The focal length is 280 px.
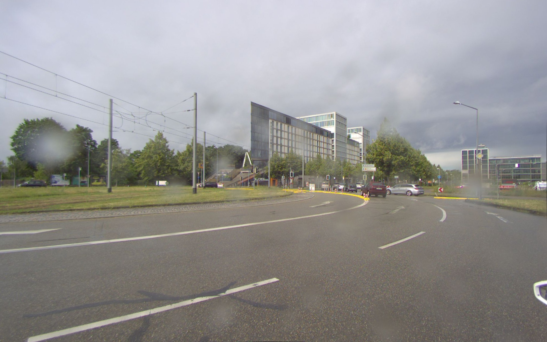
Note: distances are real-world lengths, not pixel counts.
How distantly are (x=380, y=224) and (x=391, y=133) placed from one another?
54.0 meters

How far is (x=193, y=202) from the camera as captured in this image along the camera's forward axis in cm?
1428

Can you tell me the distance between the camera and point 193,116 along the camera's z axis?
25036mm

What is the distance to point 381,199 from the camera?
41.2 m

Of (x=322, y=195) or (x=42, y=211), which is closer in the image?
(x=42, y=211)

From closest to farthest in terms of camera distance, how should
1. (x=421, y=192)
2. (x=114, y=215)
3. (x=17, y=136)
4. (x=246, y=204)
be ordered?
(x=114, y=215) < (x=246, y=204) < (x=421, y=192) < (x=17, y=136)

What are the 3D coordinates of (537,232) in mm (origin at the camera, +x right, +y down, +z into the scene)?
(15360, 3351, 16432)

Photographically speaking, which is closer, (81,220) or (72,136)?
(81,220)

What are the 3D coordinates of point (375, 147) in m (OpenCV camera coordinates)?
(21.17, -5.24, 59.28)

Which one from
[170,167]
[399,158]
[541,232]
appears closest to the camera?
[541,232]

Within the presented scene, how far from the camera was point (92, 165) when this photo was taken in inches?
3003

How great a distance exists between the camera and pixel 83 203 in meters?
13.9

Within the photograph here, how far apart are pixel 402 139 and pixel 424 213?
51.8 metres

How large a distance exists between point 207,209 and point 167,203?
8.64ft

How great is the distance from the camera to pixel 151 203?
12939 millimetres

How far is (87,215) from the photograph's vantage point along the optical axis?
972 centimetres

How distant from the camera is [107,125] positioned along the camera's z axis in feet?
87.6

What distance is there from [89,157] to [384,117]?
76433 millimetres

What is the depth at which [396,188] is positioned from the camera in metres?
34.3

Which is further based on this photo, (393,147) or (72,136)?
(72,136)

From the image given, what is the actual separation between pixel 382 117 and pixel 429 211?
52.7 metres

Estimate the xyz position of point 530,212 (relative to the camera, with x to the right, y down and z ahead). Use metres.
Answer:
(15.17, 2.26, 16.69)

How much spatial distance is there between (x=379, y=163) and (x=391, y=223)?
173 feet
